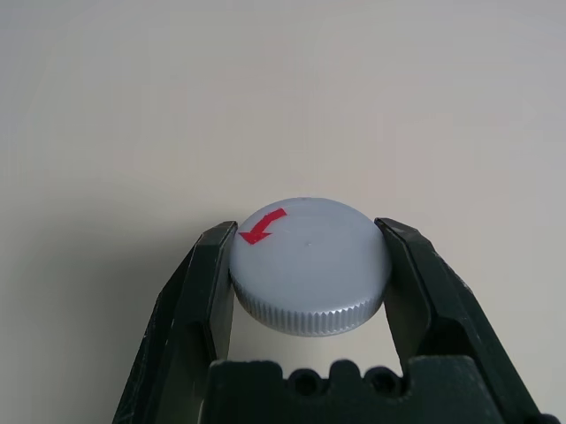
the cap, width -> 0.047 m.
